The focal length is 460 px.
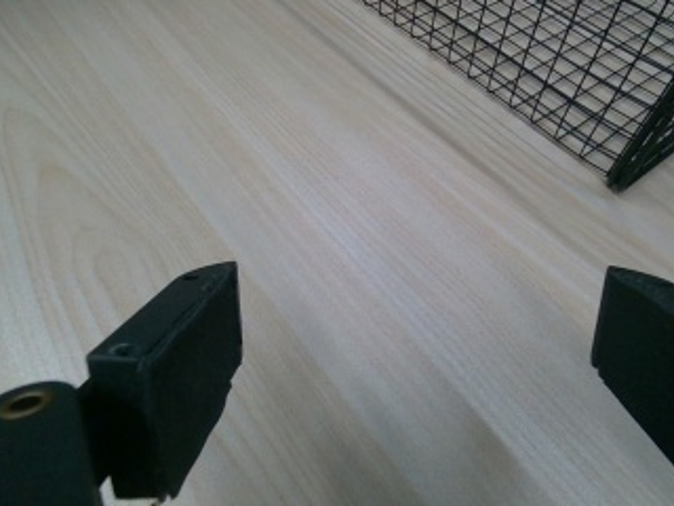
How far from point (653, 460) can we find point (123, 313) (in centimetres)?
16.3

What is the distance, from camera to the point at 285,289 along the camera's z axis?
0.153 meters

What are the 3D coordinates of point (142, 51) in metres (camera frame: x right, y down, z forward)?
(-0.094, -0.098, 0.230)

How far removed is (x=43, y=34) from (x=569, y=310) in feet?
0.895

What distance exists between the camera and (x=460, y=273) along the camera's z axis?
0.154 m

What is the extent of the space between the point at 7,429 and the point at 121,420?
0.013 meters

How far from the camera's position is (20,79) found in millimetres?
219

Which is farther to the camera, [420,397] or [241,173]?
[241,173]

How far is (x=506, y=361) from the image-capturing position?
136 mm

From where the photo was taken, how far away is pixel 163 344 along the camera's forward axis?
0.070 m

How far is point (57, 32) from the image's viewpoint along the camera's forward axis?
240 millimetres

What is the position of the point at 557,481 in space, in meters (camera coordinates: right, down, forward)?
(0.059, 0.061, 0.118)

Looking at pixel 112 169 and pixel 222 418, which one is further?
pixel 112 169

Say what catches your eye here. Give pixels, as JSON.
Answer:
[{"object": "basket", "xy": [653, 95]}]

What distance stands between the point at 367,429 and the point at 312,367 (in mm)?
24

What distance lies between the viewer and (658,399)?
74 mm

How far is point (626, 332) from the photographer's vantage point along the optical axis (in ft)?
0.268
